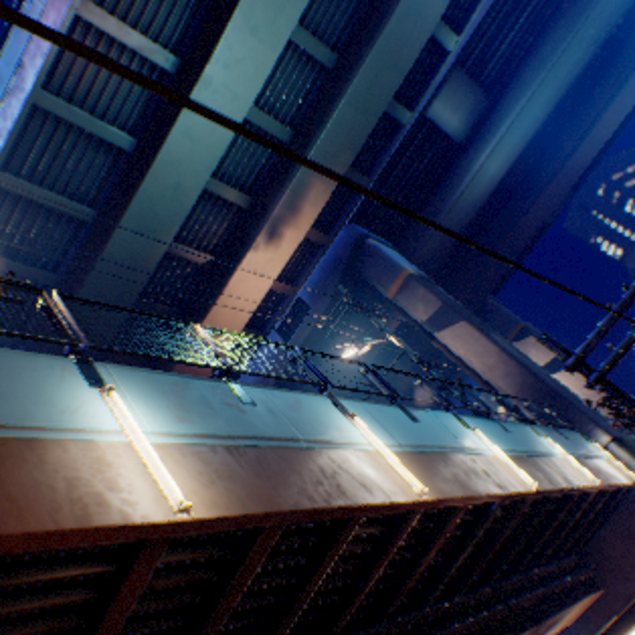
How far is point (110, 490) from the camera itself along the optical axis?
592 cm

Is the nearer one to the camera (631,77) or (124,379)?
(124,379)

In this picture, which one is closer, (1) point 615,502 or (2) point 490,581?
(2) point 490,581

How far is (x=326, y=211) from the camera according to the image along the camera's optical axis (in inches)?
1106

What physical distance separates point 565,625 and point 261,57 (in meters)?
21.7

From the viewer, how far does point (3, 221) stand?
64.9 feet

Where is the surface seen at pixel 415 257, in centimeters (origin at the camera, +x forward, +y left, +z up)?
(3343, -494, 294)

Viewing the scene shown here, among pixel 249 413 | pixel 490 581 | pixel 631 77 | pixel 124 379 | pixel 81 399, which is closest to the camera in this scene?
pixel 81 399

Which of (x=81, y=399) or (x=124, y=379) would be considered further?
(x=124, y=379)

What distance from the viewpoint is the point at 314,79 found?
932 inches

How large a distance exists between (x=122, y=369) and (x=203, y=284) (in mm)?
17690

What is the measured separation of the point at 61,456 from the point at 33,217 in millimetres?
16313

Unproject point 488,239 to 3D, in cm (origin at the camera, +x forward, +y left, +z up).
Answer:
(3848, -990, 443)

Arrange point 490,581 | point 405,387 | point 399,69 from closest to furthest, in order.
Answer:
point 490,581
point 399,69
point 405,387

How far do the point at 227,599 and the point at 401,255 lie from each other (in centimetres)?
2705

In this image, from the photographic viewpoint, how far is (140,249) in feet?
69.7

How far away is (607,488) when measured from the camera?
762 inches

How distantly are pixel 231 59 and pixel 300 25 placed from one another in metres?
3.92

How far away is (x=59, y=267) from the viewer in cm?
2167

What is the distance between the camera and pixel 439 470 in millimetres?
11642

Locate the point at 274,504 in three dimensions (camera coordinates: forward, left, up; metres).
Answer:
(7.38, 0.51, -2.19)

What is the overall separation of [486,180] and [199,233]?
52.5 feet

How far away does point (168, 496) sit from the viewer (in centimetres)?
625
